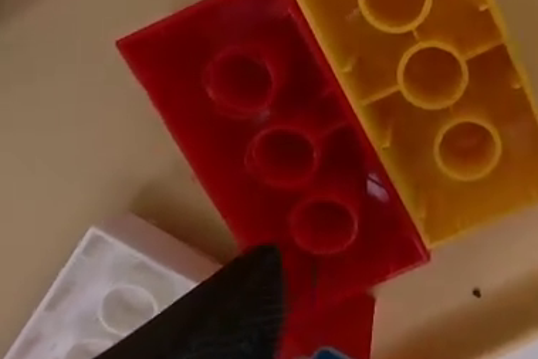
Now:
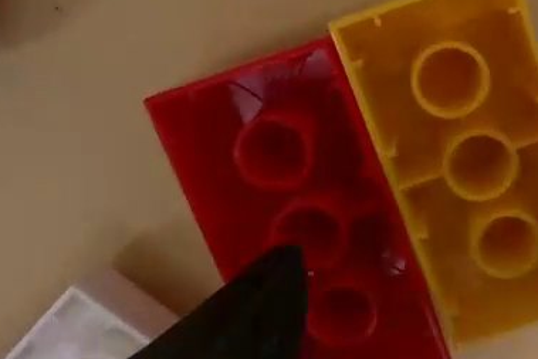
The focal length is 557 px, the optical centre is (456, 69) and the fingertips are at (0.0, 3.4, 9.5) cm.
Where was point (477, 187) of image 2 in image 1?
[432, 97]
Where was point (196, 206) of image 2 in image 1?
[180, 138]
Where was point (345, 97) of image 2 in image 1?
[297, 21]
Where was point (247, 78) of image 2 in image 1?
[209, 13]
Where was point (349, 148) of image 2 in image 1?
[311, 70]
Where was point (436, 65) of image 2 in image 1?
out of view
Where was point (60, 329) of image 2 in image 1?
[90, 266]
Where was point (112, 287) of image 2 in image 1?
[132, 228]
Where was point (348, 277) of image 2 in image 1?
[325, 191]
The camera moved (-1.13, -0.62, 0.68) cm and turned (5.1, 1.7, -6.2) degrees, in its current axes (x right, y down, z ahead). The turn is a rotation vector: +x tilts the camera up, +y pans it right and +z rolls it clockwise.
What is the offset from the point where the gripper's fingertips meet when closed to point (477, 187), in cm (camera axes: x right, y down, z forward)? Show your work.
In image 1: (432, 97)
Lens distortion: small
Corrected for the turn = (432, 97) rotated by (-5.1, -1.7, 6.2) degrees = (410, 143)
Parallax in x = 410 - 477 = -67 px
Pixels from centre = 410 - 456 = -46 px
Depth = (focal length * move right - pixels from centre * move ahead) / parallax = (557 * (-1.13) - (-46) * 0.68) / (-67) = (-629.41 - (-31.28)) / (-67) = -598.13 / (-67) = 8.9 cm
Right of the camera = (x - centre x) * depth / focal length = (477 - 456) * 8.9 / 557 = 0.3 cm
Down from the camera = (y - centre y) * depth / focal length = (187 - 69) * 8.9 / 557 = 1.9 cm
Offset = (right, down, depth) - fingertips = (0.3, 1.9, 8.9) - (0.0, 3.4, 9.5) = (0.3, -1.5, -0.6) cm
Would closing now pinch that exact spot? maybe
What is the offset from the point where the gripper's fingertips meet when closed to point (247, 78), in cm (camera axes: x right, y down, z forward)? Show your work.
In image 1: (209, 13)
Lens distortion: small
Corrected for the turn = (209, 13) rotated by (-5.1, -1.7, 6.2) degrees = (196, 35)
Parallax in x = 196 - 247 = -51 px
Pixels from centre = 196 - 456 = -260 px
Depth = (focal length * move right - pixels from centre * move ahead) / parallax = (557 * (-1.13) - (-260) * 0.68) / (-51) = (-629.41 - (-176.8)) / (-51) = -452.61 / (-51) = 8.9 cm
Right of the camera = (x - centre x) * depth / focal length = (247 - 456) * 8.9 / 557 = -3.3 cm
Down from the camera = (y - centre y) * depth / focal length = (78 - 69) * 8.9 / 557 = 0.1 cm
Offset = (right, down, depth) - fingertips = (-3.3, 0.1, 8.9) - (0.0, 3.4, 9.5) = (-3.3, -3.3, -0.6) cm
Would closing now pinch that exact spot? no
